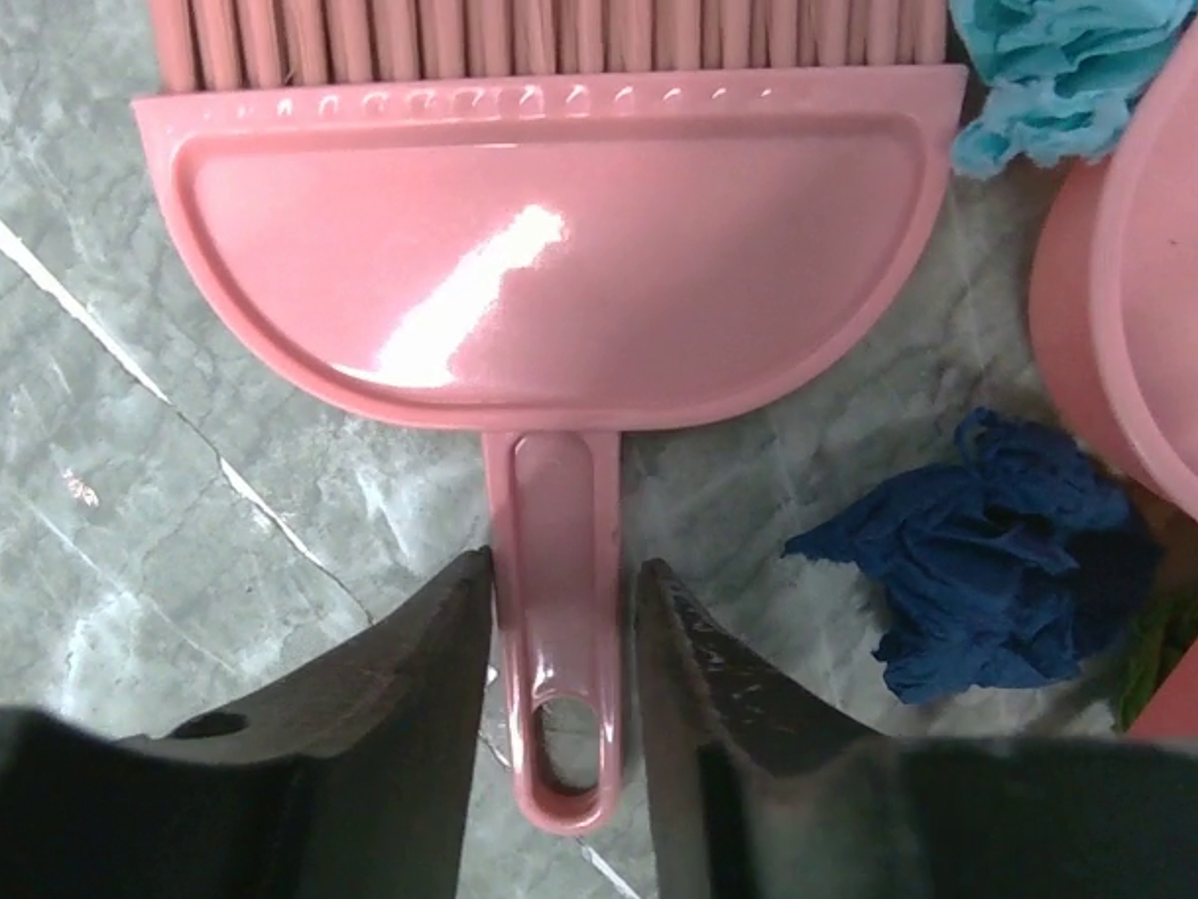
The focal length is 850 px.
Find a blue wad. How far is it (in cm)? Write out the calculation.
Location: (986, 551)
Opposite edges: (917, 468), (1065, 679)
Apparent span = √((1065 - 917)² + (679 - 468)²) = 258 px
Actual span ≈ 4.0 cm
Distance from the camera = focal length × actual span / apparent span = 850 × 4.0 / 258 = 13.2 cm
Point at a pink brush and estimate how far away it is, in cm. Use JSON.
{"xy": [553, 252], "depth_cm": 13.0}
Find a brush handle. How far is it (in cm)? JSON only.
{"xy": [555, 567], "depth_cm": 14.9}
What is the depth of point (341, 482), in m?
0.15
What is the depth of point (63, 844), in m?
0.03
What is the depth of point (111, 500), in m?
0.16
